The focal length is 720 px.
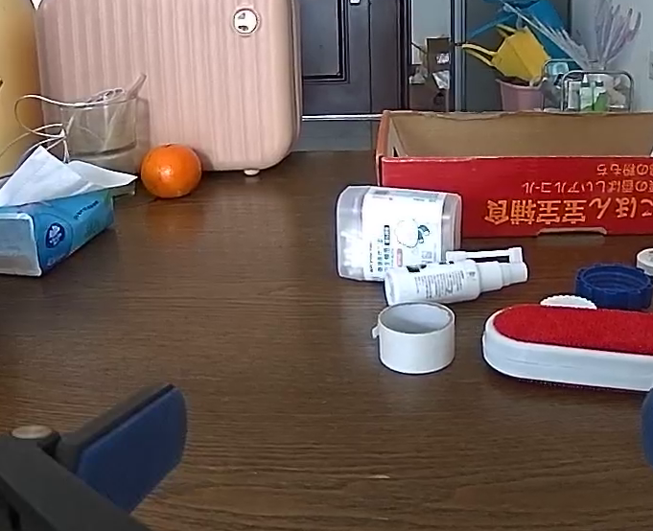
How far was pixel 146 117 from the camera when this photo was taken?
0.790 m

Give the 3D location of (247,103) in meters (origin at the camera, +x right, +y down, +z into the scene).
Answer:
(-0.089, -0.177, 0.780)

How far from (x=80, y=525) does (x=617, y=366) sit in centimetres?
33.0

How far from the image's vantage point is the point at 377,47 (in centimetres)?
491.8

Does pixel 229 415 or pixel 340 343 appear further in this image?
pixel 340 343

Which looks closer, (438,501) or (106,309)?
(438,501)

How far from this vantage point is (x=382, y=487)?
31.1 cm

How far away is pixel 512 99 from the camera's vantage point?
2.973 metres

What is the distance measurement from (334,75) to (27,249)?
184.57 inches

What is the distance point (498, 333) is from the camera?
0.384 meters

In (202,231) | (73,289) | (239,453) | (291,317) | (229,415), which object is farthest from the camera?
(202,231)

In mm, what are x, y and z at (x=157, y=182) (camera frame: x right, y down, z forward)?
(-178, -84, 735)

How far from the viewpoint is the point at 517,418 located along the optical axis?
1.152 feet

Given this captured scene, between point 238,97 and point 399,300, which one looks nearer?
point 399,300

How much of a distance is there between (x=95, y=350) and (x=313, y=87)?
15.825ft

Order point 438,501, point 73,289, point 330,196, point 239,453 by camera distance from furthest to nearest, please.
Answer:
point 330,196 > point 73,289 > point 239,453 > point 438,501

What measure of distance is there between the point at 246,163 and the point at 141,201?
0.442 ft

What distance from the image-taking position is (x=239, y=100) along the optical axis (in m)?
0.779

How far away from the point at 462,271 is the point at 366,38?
4.717 metres

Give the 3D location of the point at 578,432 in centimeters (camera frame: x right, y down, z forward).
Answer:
(12.3, 8.5, 33.3)

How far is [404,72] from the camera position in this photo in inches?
195.21

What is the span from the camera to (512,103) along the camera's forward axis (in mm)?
2984

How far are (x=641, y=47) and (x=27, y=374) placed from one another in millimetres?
2213
